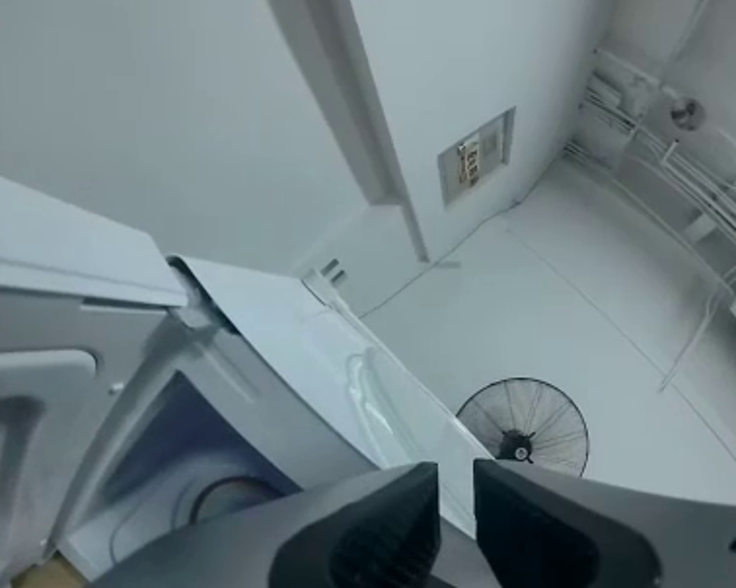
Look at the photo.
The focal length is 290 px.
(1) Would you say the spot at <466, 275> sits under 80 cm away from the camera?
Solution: No
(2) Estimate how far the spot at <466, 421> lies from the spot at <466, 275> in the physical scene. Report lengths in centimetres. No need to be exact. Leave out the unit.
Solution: 95
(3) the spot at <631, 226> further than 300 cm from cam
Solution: No
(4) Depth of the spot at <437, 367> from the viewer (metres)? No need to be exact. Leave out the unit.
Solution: 1.74
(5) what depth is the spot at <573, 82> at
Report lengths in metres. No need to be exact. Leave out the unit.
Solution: 1.28
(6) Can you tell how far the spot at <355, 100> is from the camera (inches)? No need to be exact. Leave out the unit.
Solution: 39
